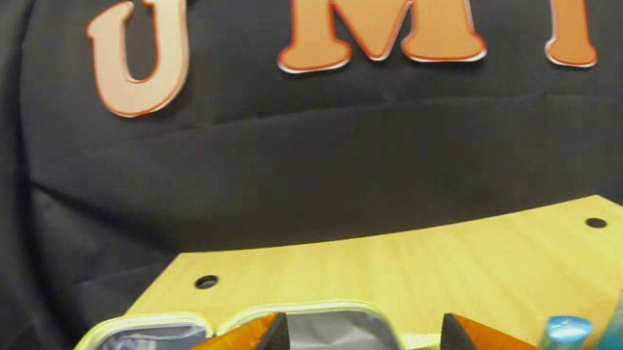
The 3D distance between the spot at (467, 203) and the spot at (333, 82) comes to 40 cm.
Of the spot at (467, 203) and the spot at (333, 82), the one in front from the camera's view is the spot at (333, 82).
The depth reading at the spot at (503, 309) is 33 cm.
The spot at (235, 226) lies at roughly 64 cm from the camera.
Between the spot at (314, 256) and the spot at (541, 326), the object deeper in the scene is the spot at (314, 256).
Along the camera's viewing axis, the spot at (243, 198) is 61 cm out.
